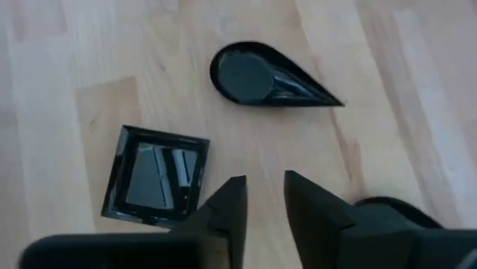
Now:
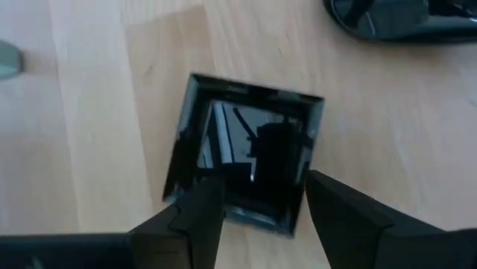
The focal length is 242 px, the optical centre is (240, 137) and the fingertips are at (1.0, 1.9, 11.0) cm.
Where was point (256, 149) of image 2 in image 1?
[168, 174]
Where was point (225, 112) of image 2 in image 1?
[147, 151]
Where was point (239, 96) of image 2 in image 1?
[158, 138]
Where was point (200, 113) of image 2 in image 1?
[129, 152]
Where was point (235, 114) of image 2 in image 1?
[154, 152]
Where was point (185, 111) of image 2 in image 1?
[119, 151]
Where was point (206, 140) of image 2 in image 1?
[134, 169]
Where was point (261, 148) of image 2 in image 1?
[171, 173]
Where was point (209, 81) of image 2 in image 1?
[136, 130]
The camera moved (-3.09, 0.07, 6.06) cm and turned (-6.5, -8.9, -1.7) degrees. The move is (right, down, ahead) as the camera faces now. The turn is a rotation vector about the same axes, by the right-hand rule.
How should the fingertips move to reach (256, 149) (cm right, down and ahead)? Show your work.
Same point in image 1: (168, 174)
Lens distortion: small
With the camera's turn undone = (168, 174) rotated by (6.5, 8.9, 1.7) degrees = (207, 144)
Disparity in x = 207 - 256 = -49 px
Pixels from centre = 207 - 240 = -33 px
Depth = (focal length * move right - pixels from centre * move ahead) / disparity = (242 * (-3.09) - (-33) * 6.06) / (-49) = (-747.78 - (-199.98)) / (-49) = -547.8 / (-49) = 11.2 cm
Right of the camera = (x - centre x) * depth / focal length = (256 - 240) * 11.2 / 242 = 0.7 cm
Down from the camera = (y - centre y) * depth / focal length = (149 - 137) * 11.2 / 242 = 0.6 cm
Offset = (right, down, depth) - fingertips = (0.7, 0.6, 11.2) - (1.0, 1.9, 11.0) = (-0.3, -1.3, 0.2) cm
If I closed now, would that point be between the fingertips? maybe
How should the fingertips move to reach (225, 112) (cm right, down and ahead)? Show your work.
Same point in image 1: (147, 151)
Lens distortion: small
With the camera's turn undone = (147, 151) rotated by (6.5, 8.9, 1.7) degrees = (188, 121)
Disparity in x = 188 - 225 = -37 px
Pixels from centre = 188 - 240 = -52 px
Depth = (focal length * move right - pixels from centre * move ahead) / disparity = (242 * (-3.09) - (-52) * 6.06) / (-37) = (-747.78 - (-315.12)) / (-37) = -432.66 / (-37) = 11.7 cm
Right of the camera = (x - centre x) * depth / focal length = (225 - 240) * 11.7 / 242 = -0.7 cm
Down from the camera = (y - centre y) * depth / focal length = (112 - 137) * 11.7 / 242 = -1.2 cm
Offset = (right, down, depth) - fingertips = (-0.7, -1.2, 11.7) - (1.0, 1.9, 11.0) = (-1.7, -3.1, 0.7) cm
If I closed now, would that point be between the fingertips? no
